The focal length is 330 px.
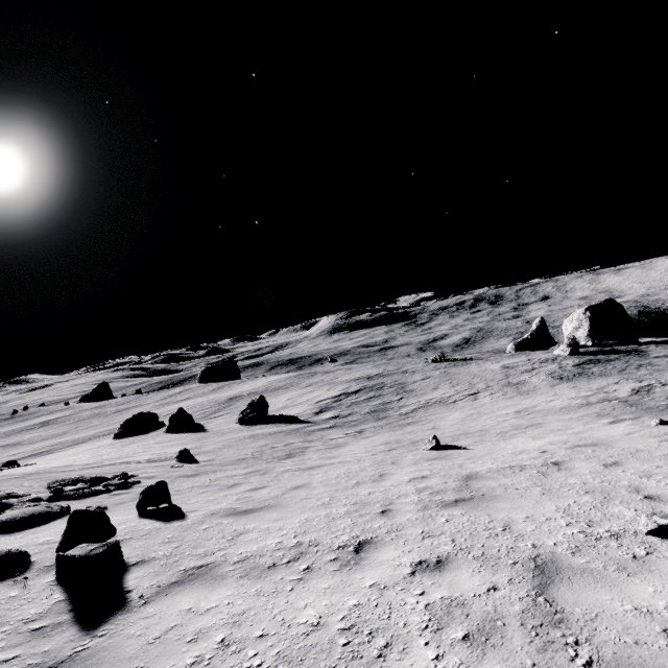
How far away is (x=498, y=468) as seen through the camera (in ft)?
26.8

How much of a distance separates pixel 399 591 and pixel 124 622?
279 centimetres

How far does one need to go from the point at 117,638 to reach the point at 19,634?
3.61 feet

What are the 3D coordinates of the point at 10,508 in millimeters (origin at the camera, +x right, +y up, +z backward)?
(-7288, -3944, -7535)

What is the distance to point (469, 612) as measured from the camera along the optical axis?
296cm

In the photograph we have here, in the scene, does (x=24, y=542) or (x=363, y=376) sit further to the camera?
(x=363, y=376)

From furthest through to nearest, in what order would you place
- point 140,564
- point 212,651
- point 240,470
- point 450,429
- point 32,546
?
1. point 450,429
2. point 240,470
3. point 32,546
4. point 140,564
5. point 212,651

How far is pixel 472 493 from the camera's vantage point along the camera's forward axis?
648 centimetres

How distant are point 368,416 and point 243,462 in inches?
432

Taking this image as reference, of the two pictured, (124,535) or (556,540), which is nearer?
(556,540)

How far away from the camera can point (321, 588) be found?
11.9 ft

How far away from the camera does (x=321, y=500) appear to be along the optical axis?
7008 millimetres

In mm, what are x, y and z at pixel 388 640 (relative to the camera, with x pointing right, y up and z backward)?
(445, -2490, -2715)

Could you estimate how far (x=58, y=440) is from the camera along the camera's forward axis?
47.8 meters

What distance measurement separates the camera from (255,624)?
3109 mm

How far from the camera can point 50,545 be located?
213 inches

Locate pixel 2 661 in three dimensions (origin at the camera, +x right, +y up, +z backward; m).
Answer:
(-2.92, -2.88, -2.94)

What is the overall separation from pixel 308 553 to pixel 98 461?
17.1 m

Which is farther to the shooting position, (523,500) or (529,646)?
(523,500)

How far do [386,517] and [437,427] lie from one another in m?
11.6

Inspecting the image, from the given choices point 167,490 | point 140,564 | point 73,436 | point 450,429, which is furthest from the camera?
point 73,436

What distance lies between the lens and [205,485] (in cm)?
961

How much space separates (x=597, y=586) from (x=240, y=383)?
242ft
